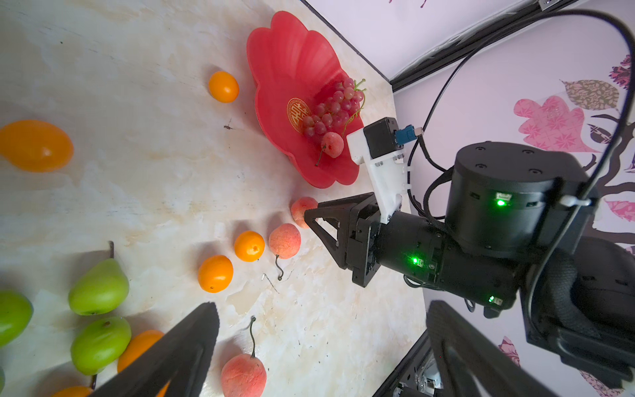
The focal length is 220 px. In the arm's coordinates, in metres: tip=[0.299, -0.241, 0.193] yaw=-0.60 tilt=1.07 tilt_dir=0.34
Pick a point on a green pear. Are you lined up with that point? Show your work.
Green pear: pixel (98, 292)
Where the gripper would land if lowered vertically: (178, 291)
Offset right in the image ≈ -0.059 m
Offset up in the image ≈ 0.005 m
Image right, in the arm's axes = (cos(yaw), sin(yaw)) = (cos(-0.60), sin(-0.60)) = (0.825, -0.565)
Image up, in the arm's axes = (-sin(yaw), cos(yaw)) = (0.565, 0.825)
Move = offset right × image right + offset up × image up = -0.059 × (0.825, -0.565) + 0.005 × (0.565, 0.825) = (-0.046, 0.037) m
Target = tip + move = (0.299, -0.241) + (-0.046, 0.037) = (0.253, -0.204) m
Distance to move = √((-0.046)² + 0.037²) = 0.059 m
Lined up (within 0.02 m)? 0.059 ≥ 0.02, so no
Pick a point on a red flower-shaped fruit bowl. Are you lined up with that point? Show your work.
Red flower-shaped fruit bowl: pixel (294, 62)
Where the gripper would land if lowered vertically: (178, 291)
Offset right in the image ≈ 0.107 m
Offset up in the image ≈ 0.320 m
Image right, in the arm's axes = (cos(yaw), sin(yaw)) = (cos(-0.60), sin(-0.60)) = (0.825, -0.565)
Image up, in the arm's axes = (-sin(yaw), cos(yaw)) = (0.565, 0.825)
Move = offset right × image right + offset up × image up = 0.107 × (0.825, -0.565) + 0.320 × (0.565, 0.825) = (0.269, 0.204) m
Target = tip + move = (0.299, -0.241) + (0.269, 0.204) = (0.568, -0.037) m
Distance to move = √(0.269² + 0.204²) = 0.338 m
Lined up (within 0.02 m)? 0.338 ≥ 0.02, so no
